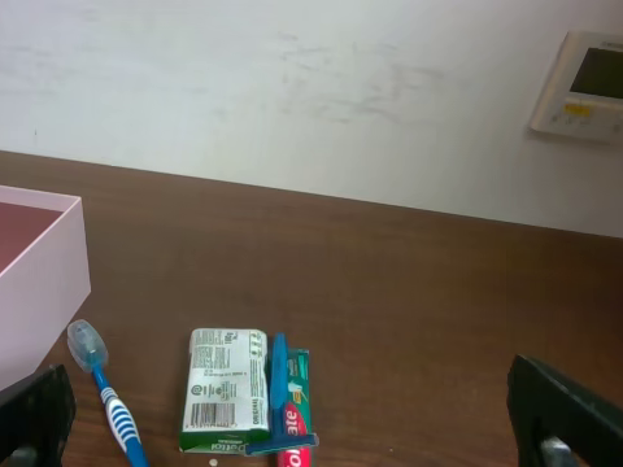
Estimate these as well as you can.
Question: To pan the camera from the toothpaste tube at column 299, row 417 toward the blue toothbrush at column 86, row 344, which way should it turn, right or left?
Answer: Left

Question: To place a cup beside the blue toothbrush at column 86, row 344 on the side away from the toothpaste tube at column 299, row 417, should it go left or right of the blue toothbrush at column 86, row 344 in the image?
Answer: Left

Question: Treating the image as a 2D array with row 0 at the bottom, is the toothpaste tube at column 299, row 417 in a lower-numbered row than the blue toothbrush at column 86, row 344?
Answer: Yes

